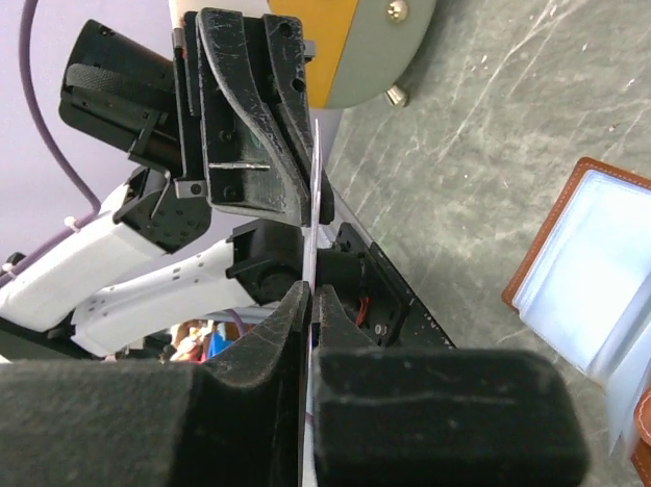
The depth of the card at (314, 193) is 16.2 cm.
When the point at (400, 347) and the point at (494, 311) are compared by distance to the camera, the closer is the point at (494, 311).
Along the camera's viewing axis, the point at (454, 238) is 34.6 cm out.
Given the point at (417, 58) and the point at (170, 75), the farther one from the lens is the point at (417, 58).
The segment joining the card at (314, 193) and the point at (400, 347) has a length of 27.3 cm.
The distance separating the point at (494, 311) and the point at (470, 202) is roughly 9.3 cm.
